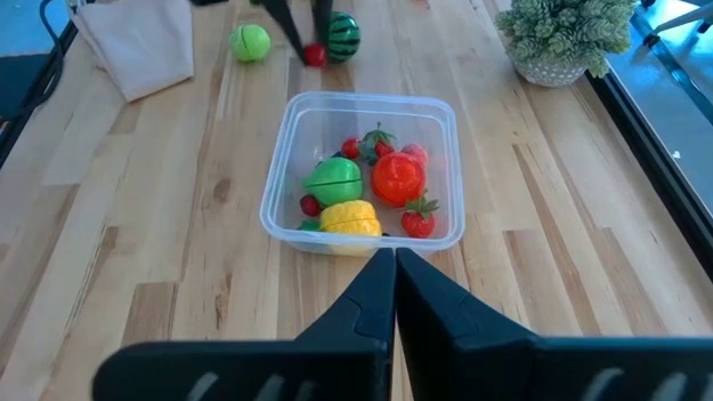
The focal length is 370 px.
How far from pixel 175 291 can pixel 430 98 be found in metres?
0.310

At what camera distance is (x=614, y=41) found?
1.298 ft

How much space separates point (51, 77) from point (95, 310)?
0.360 m

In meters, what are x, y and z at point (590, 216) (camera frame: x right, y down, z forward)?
(0.243, 0.017, 0.380)

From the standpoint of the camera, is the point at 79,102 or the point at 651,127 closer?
the point at 651,127

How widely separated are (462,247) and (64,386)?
359mm

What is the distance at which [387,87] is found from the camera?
0.488 meters

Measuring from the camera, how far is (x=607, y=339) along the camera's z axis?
0.037m

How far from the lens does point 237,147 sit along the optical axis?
0.431 meters

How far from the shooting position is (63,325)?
1.056 ft

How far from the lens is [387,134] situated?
0.408 m

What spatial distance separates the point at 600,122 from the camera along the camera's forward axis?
1.487 ft

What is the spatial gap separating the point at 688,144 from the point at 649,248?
169.7 centimetres

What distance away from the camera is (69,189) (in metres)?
0.400

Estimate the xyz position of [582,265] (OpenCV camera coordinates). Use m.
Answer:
(0.217, 0.062, 0.351)

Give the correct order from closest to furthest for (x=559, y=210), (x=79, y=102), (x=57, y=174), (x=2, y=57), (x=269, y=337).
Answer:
(x=269, y=337) < (x=559, y=210) < (x=57, y=174) < (x=79, y=102) < (x=2, y=57)

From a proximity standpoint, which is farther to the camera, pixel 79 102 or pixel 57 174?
pixel 79 102

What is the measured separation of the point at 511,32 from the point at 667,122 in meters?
1.728

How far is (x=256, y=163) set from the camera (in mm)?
418

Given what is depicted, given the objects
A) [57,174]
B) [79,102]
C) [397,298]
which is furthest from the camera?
[79,102]

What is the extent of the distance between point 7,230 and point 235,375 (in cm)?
47.9

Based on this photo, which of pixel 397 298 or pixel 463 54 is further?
pixel 463 54

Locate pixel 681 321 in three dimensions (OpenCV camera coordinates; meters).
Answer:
(0.288, 0.107, 0.322)
